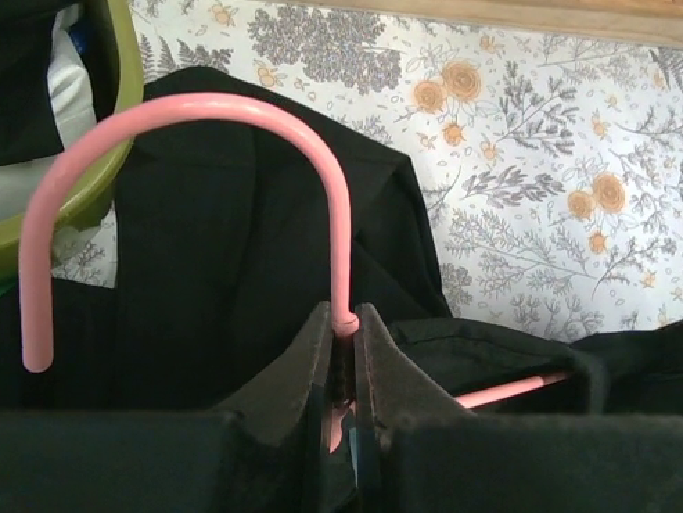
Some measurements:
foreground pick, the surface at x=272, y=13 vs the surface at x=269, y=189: the surface at x=269, y=189
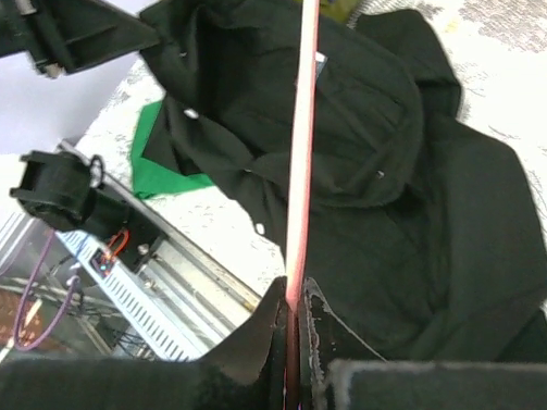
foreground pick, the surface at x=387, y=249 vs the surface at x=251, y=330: the surface at x=251, y=330
